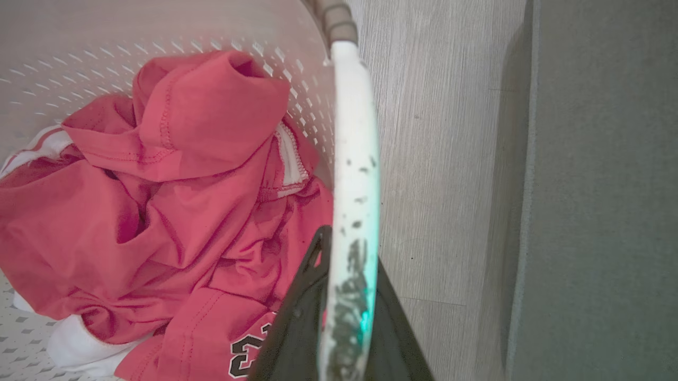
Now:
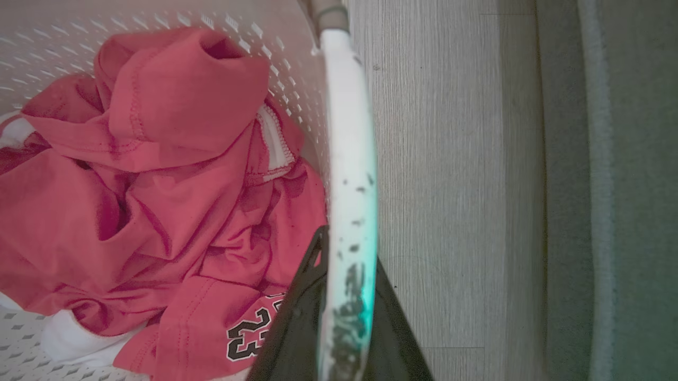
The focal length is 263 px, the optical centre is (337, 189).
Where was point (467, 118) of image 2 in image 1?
[471, 155]
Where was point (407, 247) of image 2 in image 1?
[422, 233]
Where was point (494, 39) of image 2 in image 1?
[495, 107]
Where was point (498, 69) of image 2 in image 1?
[496, 127]
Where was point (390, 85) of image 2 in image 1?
[423, 129]
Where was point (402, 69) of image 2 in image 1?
[433, 119]
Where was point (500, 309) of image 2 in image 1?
[479, 281]
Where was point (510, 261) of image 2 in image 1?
[489, 251]
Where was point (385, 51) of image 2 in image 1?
[423, 106]
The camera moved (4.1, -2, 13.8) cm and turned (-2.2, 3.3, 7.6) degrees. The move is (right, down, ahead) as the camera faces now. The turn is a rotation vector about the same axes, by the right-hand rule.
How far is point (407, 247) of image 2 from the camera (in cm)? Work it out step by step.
In image 1: (422, 233)
Lens distortion: small
With the camera's turn undone = (422, 233) rotated by (2.2, -3.3, -7.6) degrees = (409, 212)
Disparity in y = 212 - 247 = -35 px
Pixels from centre = 212 - 189 = 23 px
Depth = (focal length * move down - pixels from centre * move ahead) / disparity = (263 * (-2) - 23 * 13.8) / (-35) = (-526 - 317.4) / (-35) = -843.4 / (-35) = 24.1 cm
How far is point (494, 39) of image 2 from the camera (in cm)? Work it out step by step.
In image 1: (495, 107)
Lens distortion: small
With the camera's turn undone = (495, 107) rotated by (2.2, -3.3, -7.6) degrees = (465, 80)
Disparity in y = 80 - 39 = 41 px
Pixels from centre = 80 - 189 = -109 px
Depth = (focal length * move down - pixels from centre * move ahead) / disparity = (263 * (-2) - (-109) * 13.8) / 41 = (-526 - (-1504.2)) / 41 = 978.2 / 41 = 23.9 cm
